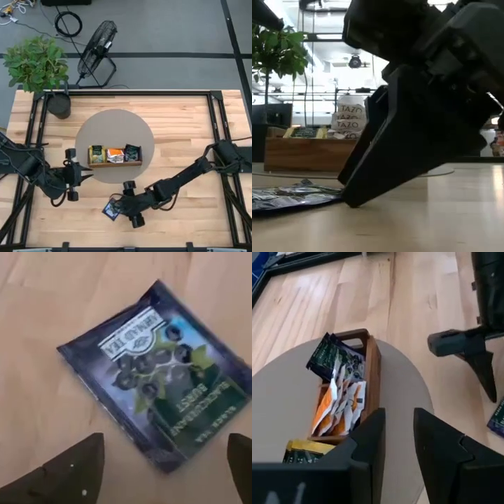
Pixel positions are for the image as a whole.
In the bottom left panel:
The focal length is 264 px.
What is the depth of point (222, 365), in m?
0.12
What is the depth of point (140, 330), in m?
0.13
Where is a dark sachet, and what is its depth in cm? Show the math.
Location: (160, 406)
Edges: (108, 319), (219, 430)
Apparent span = sqrt((219 - 108)**2 + (430 - 319)**2) = 157 px
Actual span ~ 7.4 cm
Distance from the camera = focal length * actual span / apparent span = 264 * 7.4 / 157 = 12.4 cm
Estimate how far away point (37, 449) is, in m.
0.11
